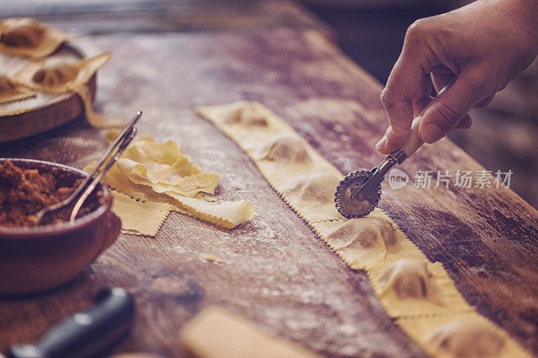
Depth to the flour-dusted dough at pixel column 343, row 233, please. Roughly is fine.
594 mm
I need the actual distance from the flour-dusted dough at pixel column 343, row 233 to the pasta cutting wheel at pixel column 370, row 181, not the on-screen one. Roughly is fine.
51 mm
